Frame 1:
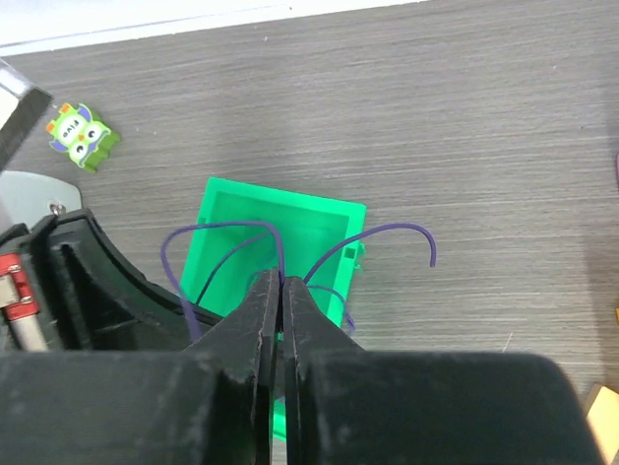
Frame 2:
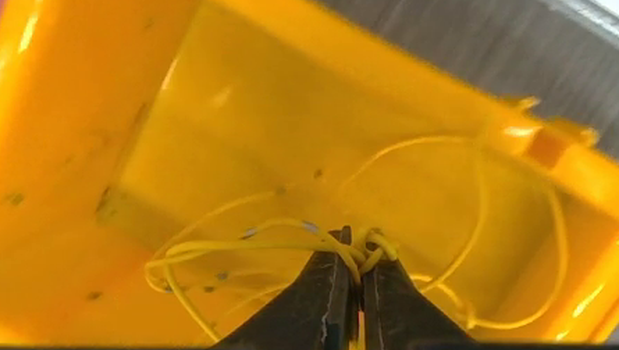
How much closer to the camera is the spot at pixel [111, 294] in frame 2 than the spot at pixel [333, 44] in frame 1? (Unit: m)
0.22
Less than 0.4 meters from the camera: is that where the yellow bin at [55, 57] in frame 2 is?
Yes
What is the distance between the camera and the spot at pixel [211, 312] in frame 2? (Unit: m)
0.22
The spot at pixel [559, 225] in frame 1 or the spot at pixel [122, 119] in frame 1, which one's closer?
spot at pixel [559, 225] in frame 1
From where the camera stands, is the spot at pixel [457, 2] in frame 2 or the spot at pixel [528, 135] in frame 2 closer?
spot at pixel [528, 135] in frame 2
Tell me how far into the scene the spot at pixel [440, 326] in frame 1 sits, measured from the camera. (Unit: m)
0.35
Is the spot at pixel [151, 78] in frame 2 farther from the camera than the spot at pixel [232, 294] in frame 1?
No
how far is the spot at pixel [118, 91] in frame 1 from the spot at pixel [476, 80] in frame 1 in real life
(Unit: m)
0.36
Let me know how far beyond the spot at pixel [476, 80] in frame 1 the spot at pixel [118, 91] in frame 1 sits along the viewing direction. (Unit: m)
0.06
